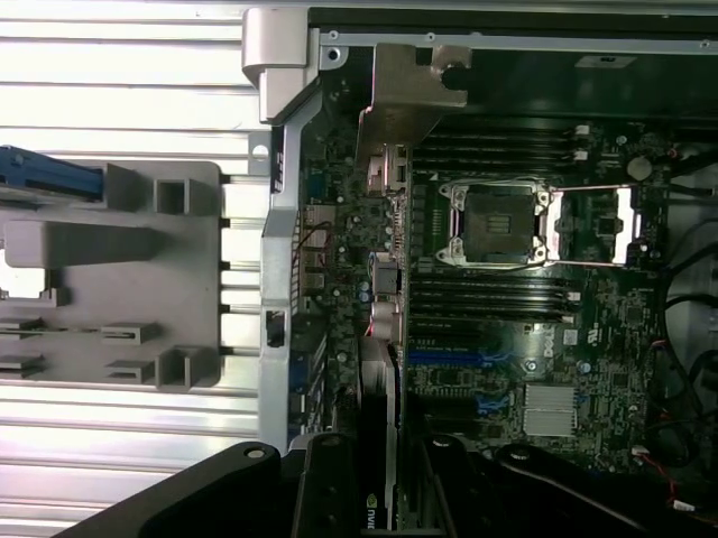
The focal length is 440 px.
Compute the depth of the spot at [328, 42] in camera coordinates. Round it.
23 cm
How do the spot at [184, 47] and the spot at [309, 509] compare, which is closer to the camera?
The spot at [309, 509]
How far off is the spot at [184, 47] from the spot at [42, 182]? Round it.
18 cm
Next: the spot at [42, 182] or the spot at [70, 396], which is closer to the camera?
The spot at [42, 182]
In this picture, how far from the camera is the spot at [101, 197]? Round it.
36 cm
